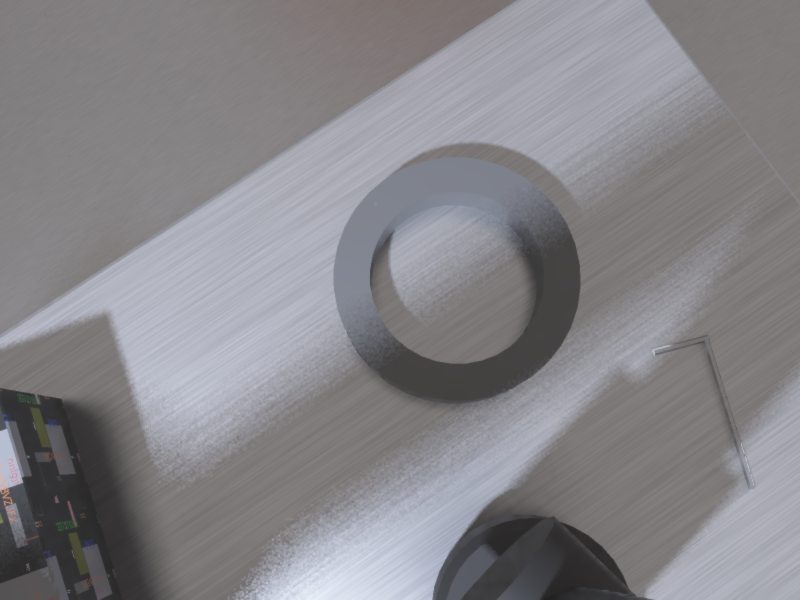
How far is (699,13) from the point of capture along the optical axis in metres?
1.301

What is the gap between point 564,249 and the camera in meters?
0.445

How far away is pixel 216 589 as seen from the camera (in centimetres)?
44.6

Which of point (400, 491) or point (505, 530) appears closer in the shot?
point (505, 530)

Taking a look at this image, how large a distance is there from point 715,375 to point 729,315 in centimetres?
2.9

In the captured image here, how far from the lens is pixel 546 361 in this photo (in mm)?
437

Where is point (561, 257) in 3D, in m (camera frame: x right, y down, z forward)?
(0.070, -0.019, 0.444)

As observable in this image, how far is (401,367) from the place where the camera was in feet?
1.434

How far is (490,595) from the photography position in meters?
0.327

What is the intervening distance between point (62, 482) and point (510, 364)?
0.193 meters

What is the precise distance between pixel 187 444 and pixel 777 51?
1084mm

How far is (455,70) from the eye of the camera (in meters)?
0.483

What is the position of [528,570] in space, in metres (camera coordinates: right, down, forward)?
(0.040, 0.084, 0.316)

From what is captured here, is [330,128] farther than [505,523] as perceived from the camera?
Yes

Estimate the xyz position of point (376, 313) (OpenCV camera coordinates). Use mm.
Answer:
(-10, 6, 441)

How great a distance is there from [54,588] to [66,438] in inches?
3.43

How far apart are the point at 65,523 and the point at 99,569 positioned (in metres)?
0.033

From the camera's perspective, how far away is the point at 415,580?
0.447 m

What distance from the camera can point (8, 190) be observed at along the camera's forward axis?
1264 mm

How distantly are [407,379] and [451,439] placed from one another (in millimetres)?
40
